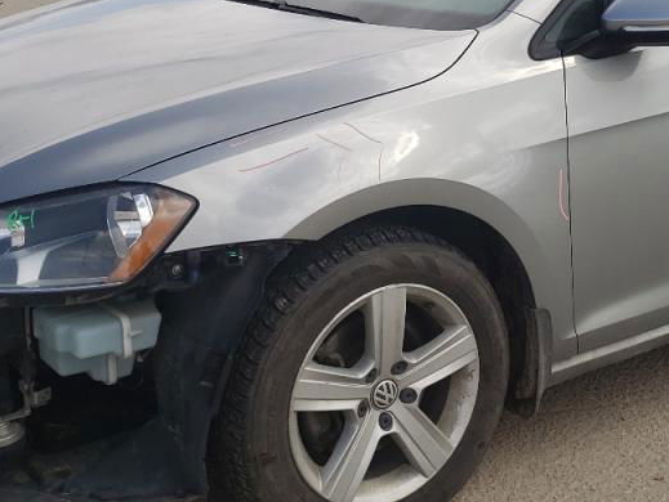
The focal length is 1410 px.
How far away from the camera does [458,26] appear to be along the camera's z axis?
136 inches

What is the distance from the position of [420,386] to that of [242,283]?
0.54m

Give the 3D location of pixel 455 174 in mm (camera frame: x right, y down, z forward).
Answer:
(276, -174, 3201)

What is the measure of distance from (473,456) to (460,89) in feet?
2.94

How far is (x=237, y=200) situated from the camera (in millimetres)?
2979

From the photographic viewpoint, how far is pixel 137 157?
3.01 m

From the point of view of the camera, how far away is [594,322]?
3.57m

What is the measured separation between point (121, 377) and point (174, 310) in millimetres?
184

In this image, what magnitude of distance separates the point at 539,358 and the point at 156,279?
3.46ft

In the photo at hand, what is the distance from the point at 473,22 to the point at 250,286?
0.93 metres

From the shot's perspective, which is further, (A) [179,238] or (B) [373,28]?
(B) [373,28]

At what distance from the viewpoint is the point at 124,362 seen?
303cm

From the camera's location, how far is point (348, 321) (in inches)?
126

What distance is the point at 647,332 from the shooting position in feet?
12.2

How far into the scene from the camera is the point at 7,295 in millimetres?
2931

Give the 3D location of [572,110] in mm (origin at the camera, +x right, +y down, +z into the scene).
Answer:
(579, -343, 3384)

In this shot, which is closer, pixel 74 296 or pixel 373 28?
pixel 74 296

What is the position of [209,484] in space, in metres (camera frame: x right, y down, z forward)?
(-0.27, 0.51, 3.19)

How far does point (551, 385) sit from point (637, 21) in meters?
0.95

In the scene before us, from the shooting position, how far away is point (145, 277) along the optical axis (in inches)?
115
